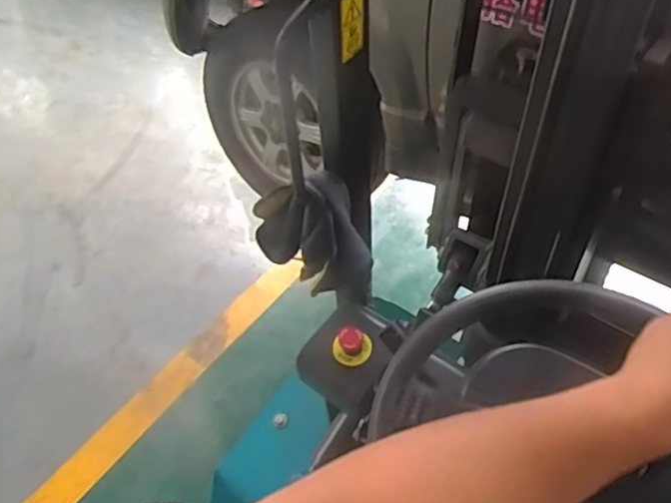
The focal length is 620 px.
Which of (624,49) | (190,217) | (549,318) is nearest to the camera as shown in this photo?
(624,49)

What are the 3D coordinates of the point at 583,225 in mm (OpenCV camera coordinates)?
(371, -40, 939)

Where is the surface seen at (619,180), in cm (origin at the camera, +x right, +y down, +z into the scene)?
(40.4, -10.2, 89.1)

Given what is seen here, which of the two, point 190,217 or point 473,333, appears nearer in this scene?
point 473,333

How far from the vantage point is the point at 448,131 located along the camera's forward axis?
1.302m

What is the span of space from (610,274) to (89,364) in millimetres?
1693

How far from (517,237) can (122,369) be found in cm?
161.4

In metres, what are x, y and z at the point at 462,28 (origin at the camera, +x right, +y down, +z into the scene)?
(0.237, -0.417, 1.154)

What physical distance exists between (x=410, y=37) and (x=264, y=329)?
1244 millimetres

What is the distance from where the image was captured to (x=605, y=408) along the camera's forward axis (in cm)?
37.8

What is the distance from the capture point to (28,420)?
1953 millimetres

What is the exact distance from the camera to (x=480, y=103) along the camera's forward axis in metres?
1.207

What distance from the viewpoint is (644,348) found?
0.433 m

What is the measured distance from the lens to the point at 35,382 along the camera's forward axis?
198.0 centimetres

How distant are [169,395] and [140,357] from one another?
0.219 m

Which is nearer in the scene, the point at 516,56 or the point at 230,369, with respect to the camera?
the point at 516,56

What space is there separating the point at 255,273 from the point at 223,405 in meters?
0.558

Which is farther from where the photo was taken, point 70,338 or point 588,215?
point 70,338

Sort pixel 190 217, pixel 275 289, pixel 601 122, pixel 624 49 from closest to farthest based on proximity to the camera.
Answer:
pixel 624 49
pixel 601 122
pixel 275 289
pixel 190 217

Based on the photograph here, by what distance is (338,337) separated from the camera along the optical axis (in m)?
0.934

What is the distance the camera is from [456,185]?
131.4cm

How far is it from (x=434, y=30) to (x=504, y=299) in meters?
0.911

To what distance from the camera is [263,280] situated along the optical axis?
2.391 metres
